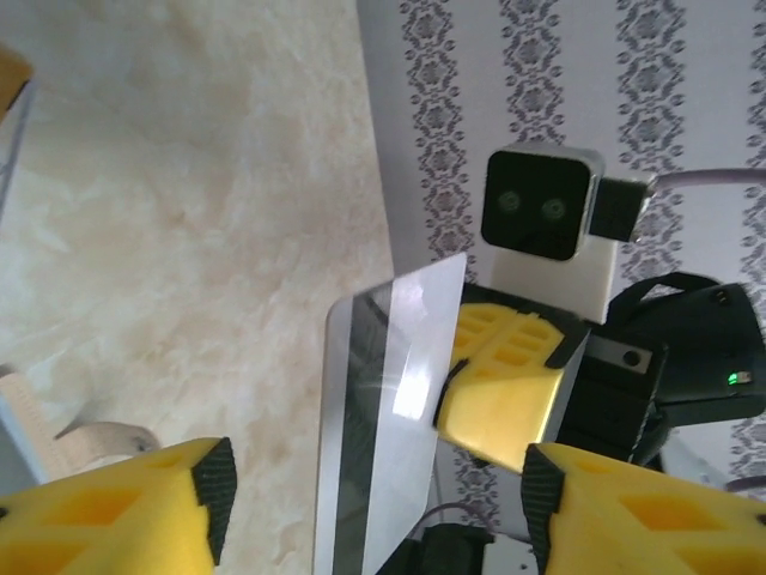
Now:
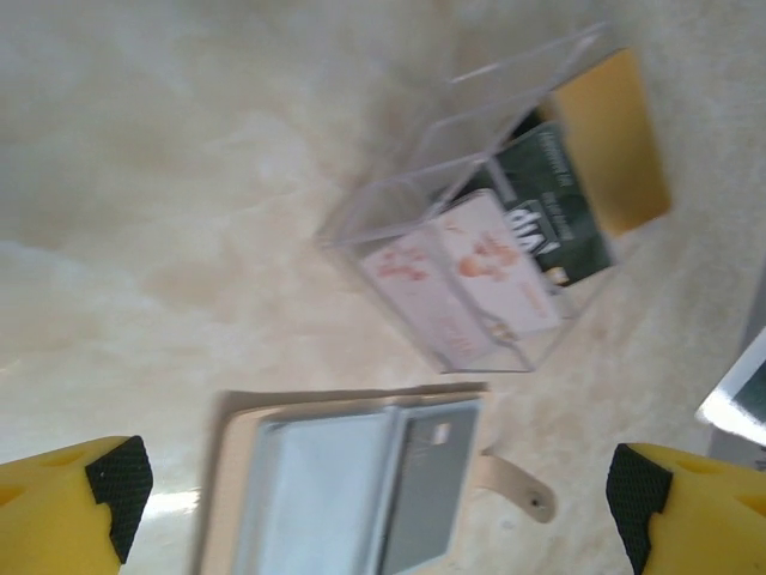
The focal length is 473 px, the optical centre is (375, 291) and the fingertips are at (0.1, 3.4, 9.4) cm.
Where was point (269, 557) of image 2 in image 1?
out of view
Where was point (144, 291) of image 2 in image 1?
out of view
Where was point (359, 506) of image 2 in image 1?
out of view
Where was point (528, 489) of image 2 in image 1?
[130, 438]
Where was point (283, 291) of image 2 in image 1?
out of view
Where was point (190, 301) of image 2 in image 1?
out of view
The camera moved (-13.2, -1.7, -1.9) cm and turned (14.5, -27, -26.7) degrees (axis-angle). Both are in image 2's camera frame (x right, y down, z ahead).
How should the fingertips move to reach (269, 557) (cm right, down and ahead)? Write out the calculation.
Same point in image 1: out of view, so can't triangulate
Depth by eye ~ 19.1 cm
Right of the camera ~ -4.3 cm
Down from the camera ~ 10.9 cm
Offset = (right, down, depth) - fingertips = (-4.3, 10.9, 19.1) - (0.1, 3.4, 9.4) = (-4.4, 7.5, 9.7) cm
Between the fingers? no
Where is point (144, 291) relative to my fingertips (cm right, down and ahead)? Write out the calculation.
Same point in image 1: out of view, so can't triangulate
Depth by eye ~ 15.0 cm
Right of the camera = (x - centre x) * depth / focal length = (144 - 375) * 15.0 / 473 = -7.3 cm
Down from the camera = (y - centre y) * depth / focal length = (291 - 291) * 15.0 / 473 = 0.0 cm
Offset = (right, down, depth) - fingertips = (-7.3, 0.0, 15.0) - (0.1, 3.4, 9.4) = (-7.4, -3.4, 5.6) cm
Between the fingers? no
